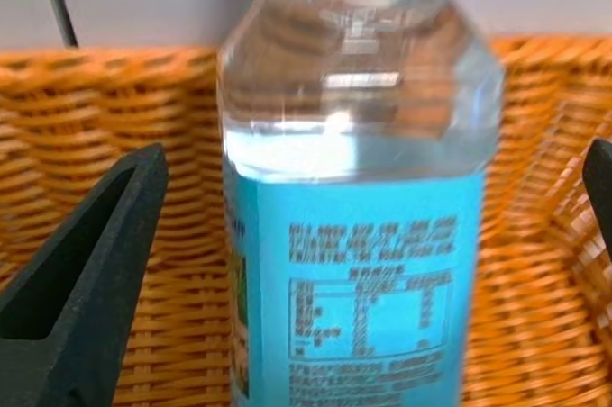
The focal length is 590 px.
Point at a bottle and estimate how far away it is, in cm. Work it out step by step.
Pixel: (360, 71)
Edges: (223, 177), (483, 177)
Apparent span = 483 − 223 = 260 px
Physical span ≈ 5.5 cm
Depth = focal length × physical span ÷ apparent span = 590 × 5.5 ÷ 260 = 12.5 cm
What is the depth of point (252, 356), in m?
0.130
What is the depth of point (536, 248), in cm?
24.2
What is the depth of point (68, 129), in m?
0.176
